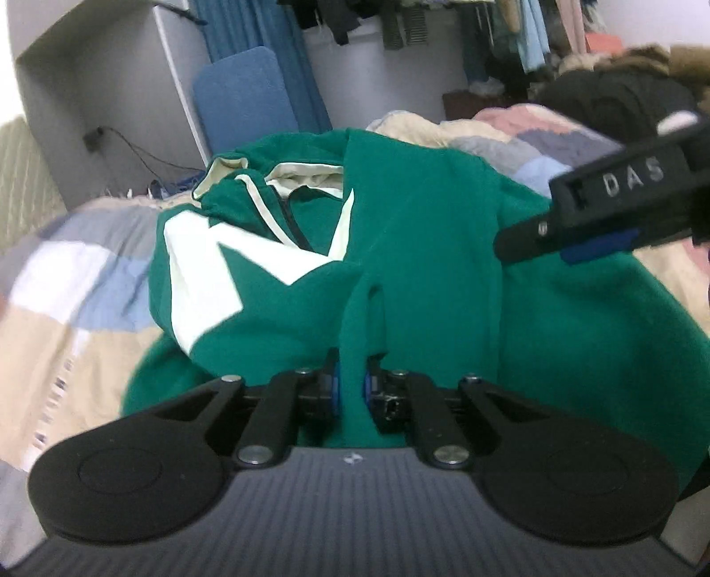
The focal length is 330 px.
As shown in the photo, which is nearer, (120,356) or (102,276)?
(120,356)

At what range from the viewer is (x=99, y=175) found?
107.8 centimetres

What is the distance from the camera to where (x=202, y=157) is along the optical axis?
1.173 metres

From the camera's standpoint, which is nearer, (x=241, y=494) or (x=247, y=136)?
(x=241, y=494)

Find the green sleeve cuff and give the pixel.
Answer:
(359,319)

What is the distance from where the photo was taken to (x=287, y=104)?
116.4cm

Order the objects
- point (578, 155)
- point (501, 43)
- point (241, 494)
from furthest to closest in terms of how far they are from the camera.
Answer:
1. point (501, 43)
2. point (578, 155)
3. point (241, 494)

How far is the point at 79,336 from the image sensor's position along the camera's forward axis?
383mm

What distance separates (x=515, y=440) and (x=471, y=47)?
2.635 meters

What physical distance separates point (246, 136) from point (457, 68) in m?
1.810

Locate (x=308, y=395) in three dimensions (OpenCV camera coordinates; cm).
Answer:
(-1.4, 3.4, 9.3)

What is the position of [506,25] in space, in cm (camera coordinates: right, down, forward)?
(77.8, -131.7, 124.7)

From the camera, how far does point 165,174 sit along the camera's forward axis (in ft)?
3.861

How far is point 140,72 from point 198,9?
1.009 m

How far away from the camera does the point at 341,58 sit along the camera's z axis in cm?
194.7

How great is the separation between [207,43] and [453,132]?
1.883 metres

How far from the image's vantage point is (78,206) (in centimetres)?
94.3

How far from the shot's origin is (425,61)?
2041 millimetres
